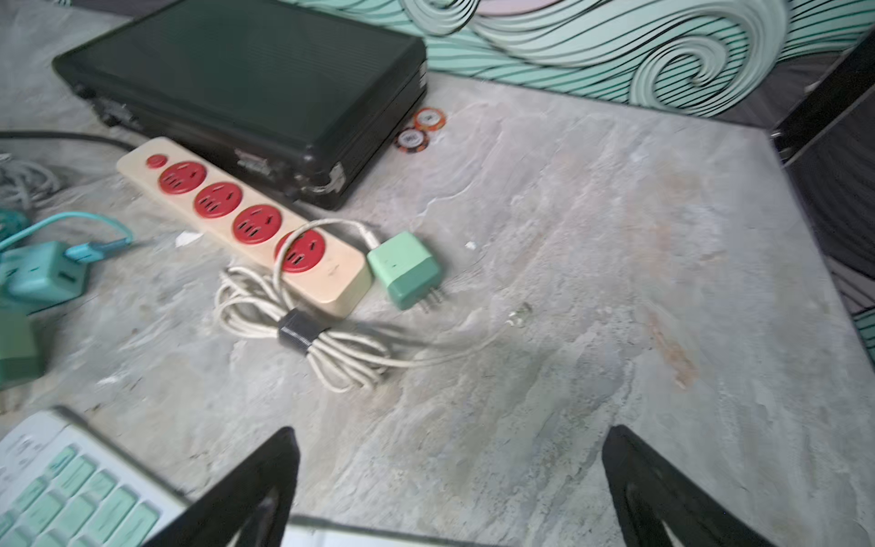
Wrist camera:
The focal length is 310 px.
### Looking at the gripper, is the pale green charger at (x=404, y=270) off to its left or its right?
left

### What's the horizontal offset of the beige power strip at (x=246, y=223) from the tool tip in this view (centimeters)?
left: 16.0

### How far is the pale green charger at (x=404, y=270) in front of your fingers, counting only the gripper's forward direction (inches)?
5.7

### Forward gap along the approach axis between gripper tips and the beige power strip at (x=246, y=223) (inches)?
6.7

